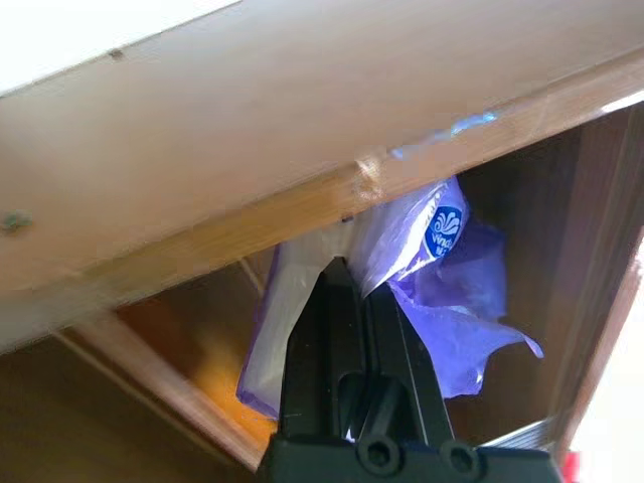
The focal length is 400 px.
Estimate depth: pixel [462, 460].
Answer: ~6.0 centimetres
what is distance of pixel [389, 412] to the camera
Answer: ~7.1 centimetres
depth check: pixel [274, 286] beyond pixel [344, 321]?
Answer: yep
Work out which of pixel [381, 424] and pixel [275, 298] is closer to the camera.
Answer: pixel [381, 424]
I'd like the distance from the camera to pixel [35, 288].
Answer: ~8.8 centimetres
